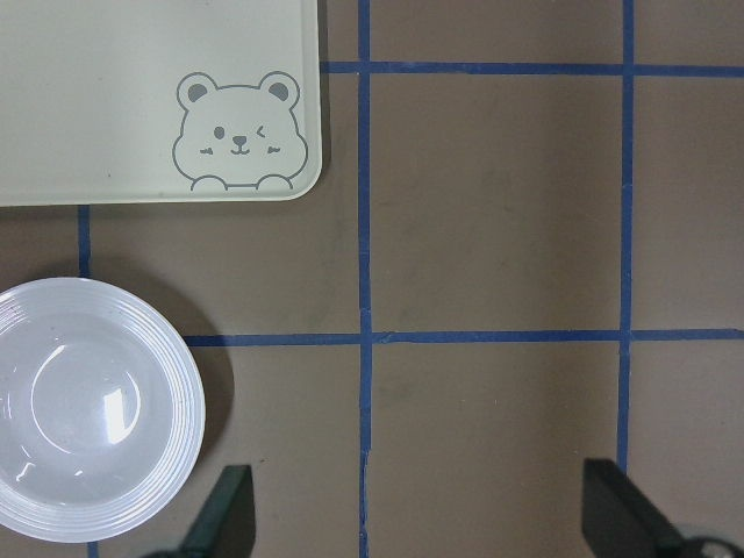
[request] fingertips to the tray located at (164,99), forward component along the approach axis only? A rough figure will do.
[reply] 33cm
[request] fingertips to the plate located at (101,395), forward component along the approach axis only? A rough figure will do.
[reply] 30cm
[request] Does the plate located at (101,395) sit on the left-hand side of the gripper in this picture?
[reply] yes
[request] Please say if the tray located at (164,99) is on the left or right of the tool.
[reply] left
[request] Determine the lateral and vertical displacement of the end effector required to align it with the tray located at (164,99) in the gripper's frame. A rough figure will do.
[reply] left 19cm, up 18cm
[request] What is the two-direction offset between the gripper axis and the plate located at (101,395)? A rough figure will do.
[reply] left 25cm, down 8cm
